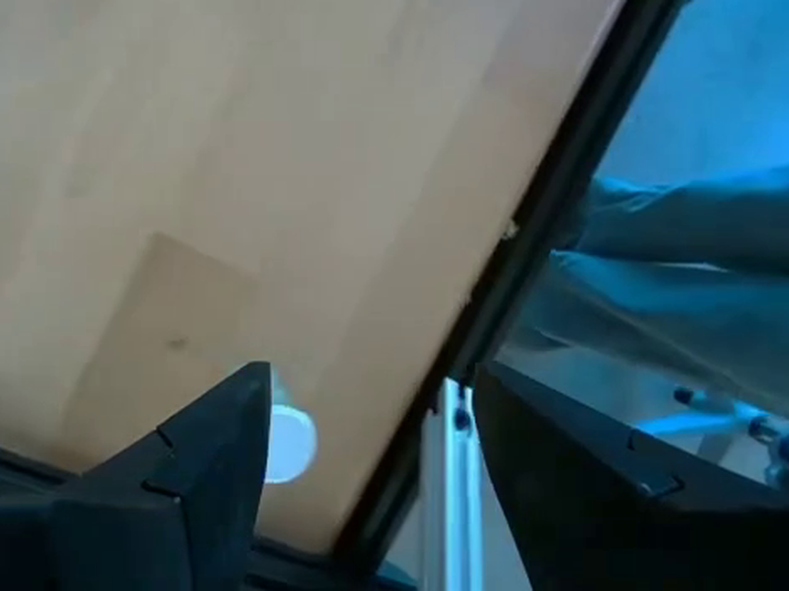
the white-topped bottle seen at column 289, row 440 left or right of hand: left
up-down alignment to the white-topped bottle seen at column 289, row 440, tool frame: down 0.059 m
distance camera to the white-topped bottle seen at column 289, row 440: 0.192 m
